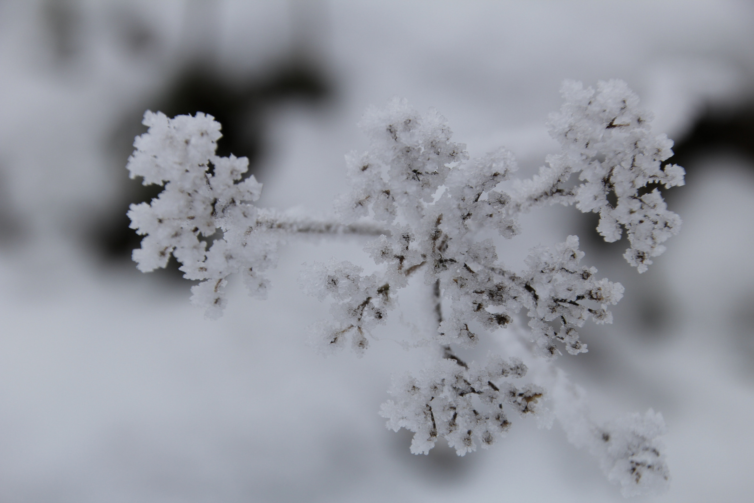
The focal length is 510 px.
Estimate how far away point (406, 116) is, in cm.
6.1
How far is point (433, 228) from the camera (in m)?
0.066
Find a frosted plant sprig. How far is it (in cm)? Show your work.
Position in the image: (441, 250)
Edge pixels: (132, 205), (622, 292)
Apparent span = sqrt((622 - 132)^2 + (292 - 205)^2) = 498 px
Actual span ≈ 6.5 cm
Distance = focal length * actual span / apparent span = 510 * 6.5 / 498 = 6.7 cm
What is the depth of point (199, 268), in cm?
6.3
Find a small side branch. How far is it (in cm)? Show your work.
Position in the image: (317, 226)
Edge pixels: (256, 220), (389, 232)
Apparent span = sqrt((389 - 256)^2 + (232 - 220)^2) = 134 px
Actual span ≈ 2.1 cm
Distance = focal length * actual span / apparent span = 510 * 2.1 / 134 = 8.0 cm
